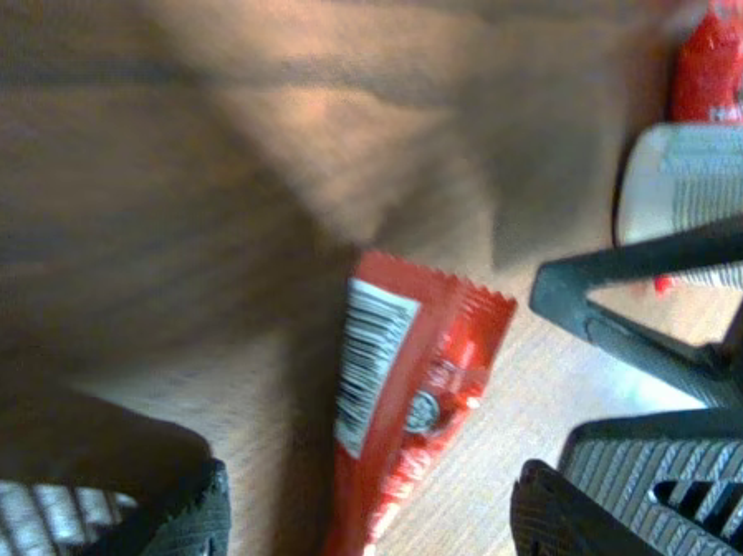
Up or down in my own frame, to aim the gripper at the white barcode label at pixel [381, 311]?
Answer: up
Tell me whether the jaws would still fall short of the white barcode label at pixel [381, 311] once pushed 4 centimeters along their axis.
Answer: no
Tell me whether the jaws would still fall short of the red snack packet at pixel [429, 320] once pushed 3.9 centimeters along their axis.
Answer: no
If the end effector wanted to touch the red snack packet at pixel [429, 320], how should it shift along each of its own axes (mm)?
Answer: 13 millimeters right; 25 millimeters up; 17 millimeters forward
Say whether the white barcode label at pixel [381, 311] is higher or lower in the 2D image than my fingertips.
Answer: higher
